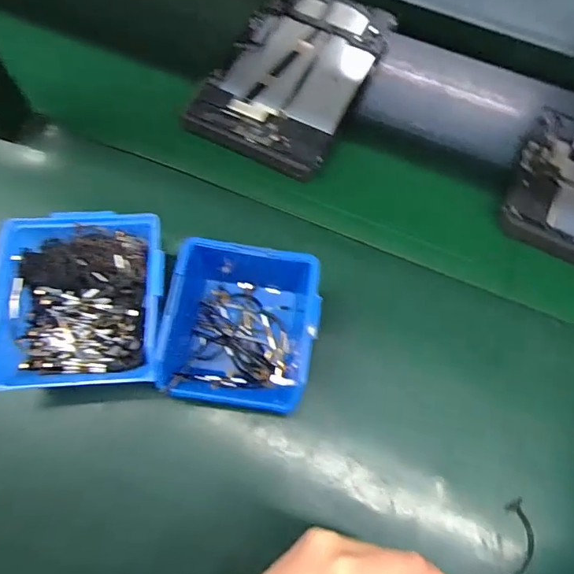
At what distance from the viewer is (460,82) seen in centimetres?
55.6

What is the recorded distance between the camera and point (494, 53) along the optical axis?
584mm

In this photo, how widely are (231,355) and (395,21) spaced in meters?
0.45

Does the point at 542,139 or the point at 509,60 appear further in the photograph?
the point at 509,60

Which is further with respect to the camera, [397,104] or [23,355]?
[397,104]

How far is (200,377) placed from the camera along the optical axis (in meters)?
0.39

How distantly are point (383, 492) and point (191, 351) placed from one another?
0.639ft

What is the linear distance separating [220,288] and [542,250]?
326 millimetres

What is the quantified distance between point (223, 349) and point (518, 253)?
1.030ft

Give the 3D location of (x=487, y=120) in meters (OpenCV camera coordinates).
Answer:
(0.229, -0.190, 0.529)

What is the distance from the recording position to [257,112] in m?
0.50

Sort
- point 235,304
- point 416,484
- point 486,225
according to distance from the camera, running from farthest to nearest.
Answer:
point 486,225 → point 235,304 → point 416,484

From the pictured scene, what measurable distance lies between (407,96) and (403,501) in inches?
16.76

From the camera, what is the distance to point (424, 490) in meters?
0.40

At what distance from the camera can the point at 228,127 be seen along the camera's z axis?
19.67 inches

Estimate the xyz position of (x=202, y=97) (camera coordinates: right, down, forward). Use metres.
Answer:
(-0.093, -0.210, 0.511)

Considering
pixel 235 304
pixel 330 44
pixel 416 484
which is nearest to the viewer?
pixel 416 484

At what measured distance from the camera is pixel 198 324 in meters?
0.42

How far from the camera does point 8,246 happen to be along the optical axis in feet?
1.30

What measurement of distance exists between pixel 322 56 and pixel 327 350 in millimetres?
341

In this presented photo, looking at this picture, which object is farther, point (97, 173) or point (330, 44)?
point (330, 44)

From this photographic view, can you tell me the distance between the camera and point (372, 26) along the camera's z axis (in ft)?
1.79

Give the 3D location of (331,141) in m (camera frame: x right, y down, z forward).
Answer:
(0.047, -0.156, 0.495)
